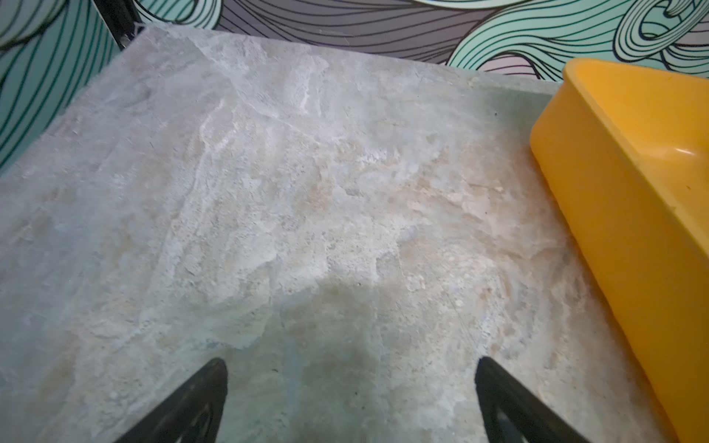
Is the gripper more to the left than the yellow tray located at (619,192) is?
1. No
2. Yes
2
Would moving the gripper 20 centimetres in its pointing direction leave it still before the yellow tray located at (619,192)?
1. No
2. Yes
1
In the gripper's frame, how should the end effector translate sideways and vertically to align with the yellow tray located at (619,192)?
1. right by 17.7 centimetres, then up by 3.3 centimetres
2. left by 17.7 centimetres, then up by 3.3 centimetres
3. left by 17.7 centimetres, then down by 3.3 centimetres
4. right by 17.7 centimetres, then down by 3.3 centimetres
1
